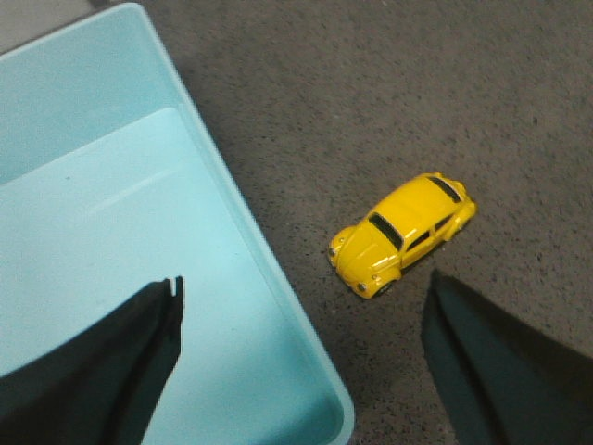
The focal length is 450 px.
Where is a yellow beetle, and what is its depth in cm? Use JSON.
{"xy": [429, 209], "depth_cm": 29.2}
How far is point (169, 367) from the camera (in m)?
0.106
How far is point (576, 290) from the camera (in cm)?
29.1
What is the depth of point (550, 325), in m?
0.283
